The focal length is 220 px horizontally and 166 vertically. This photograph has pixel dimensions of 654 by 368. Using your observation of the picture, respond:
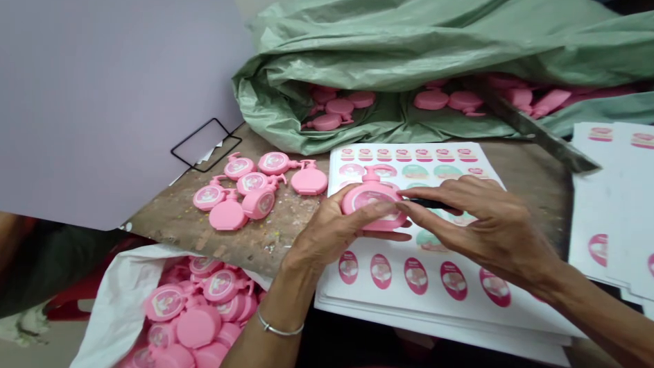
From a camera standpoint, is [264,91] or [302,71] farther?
[264,91]

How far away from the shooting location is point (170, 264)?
0.470 meters

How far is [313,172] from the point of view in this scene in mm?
409

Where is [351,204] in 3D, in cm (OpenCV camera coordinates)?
(2.4, 2.8, 24.7)

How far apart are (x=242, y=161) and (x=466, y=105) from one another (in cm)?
50.1

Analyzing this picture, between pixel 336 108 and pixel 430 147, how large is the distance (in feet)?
0.769

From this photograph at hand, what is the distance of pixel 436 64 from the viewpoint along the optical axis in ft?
1.127

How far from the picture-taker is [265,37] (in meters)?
0.500

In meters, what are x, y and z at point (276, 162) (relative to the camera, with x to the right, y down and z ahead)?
(-0.103, -0.056, 0.424)

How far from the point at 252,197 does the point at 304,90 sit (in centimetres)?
35.9

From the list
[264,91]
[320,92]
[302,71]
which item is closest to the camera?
[302,71]

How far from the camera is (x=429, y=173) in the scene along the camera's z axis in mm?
399

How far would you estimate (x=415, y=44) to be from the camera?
12.83 inches

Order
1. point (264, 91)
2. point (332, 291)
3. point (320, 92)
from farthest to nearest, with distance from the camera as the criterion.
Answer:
1. point (320, 92)
2. point (264, 91)
3. point (332, 291)

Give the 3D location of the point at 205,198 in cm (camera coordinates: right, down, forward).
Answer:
(-23.4, 4.0, 39.3)

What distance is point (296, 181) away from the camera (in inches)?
15.77

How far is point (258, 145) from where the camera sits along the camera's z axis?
496 mm

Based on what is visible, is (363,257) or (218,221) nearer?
(363,257)

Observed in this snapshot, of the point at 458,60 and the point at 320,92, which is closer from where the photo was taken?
the point at 458,60

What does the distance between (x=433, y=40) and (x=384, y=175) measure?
284mm

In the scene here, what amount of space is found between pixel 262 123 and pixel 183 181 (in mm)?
261

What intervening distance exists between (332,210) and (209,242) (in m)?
0.262

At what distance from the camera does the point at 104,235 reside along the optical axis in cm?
58.6
